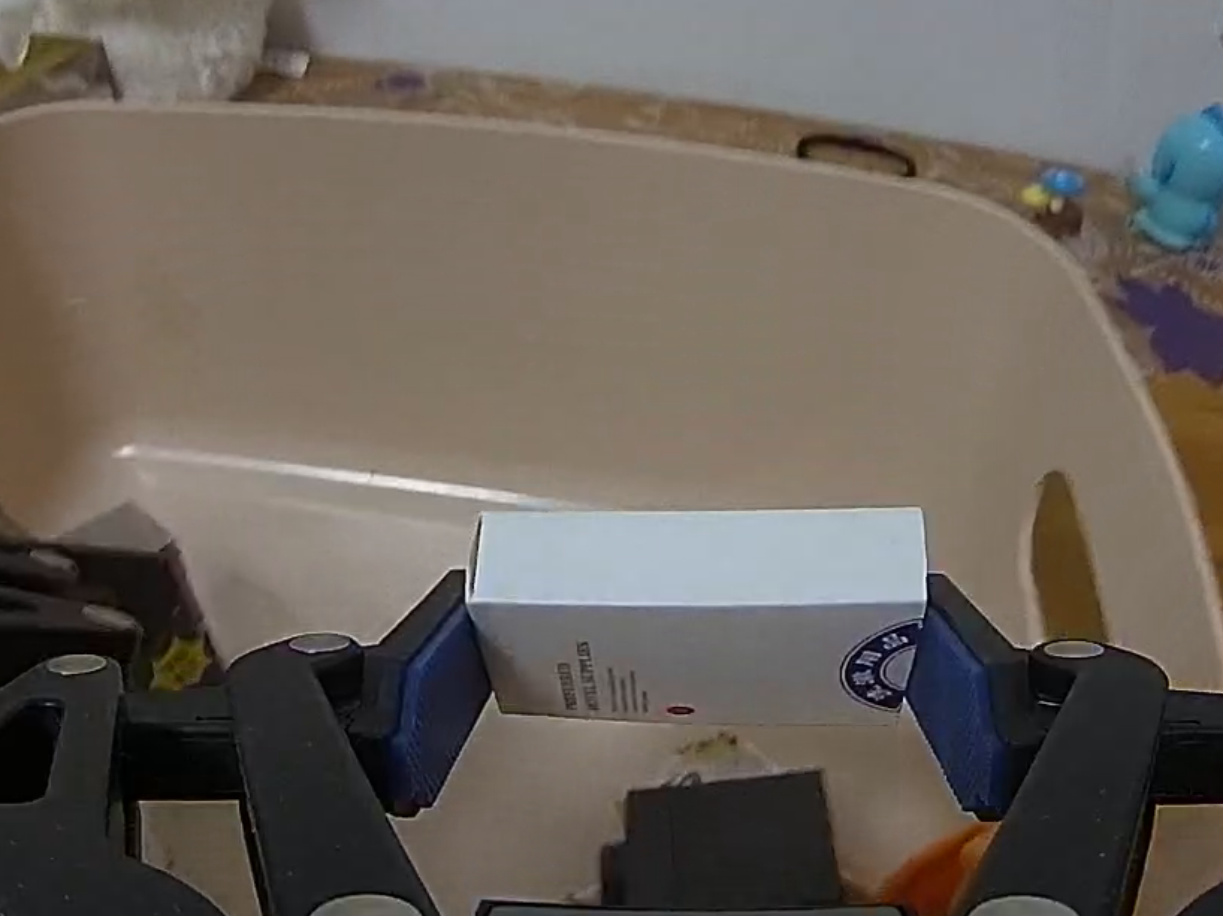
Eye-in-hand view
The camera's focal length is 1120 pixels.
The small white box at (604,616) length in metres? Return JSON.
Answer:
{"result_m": 0.051}
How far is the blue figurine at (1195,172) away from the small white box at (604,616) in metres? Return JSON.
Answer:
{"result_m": 0.449}
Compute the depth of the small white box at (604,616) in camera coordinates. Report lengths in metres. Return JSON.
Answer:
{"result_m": 0.122}
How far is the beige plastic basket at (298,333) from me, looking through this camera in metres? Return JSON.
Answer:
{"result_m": 0.299}
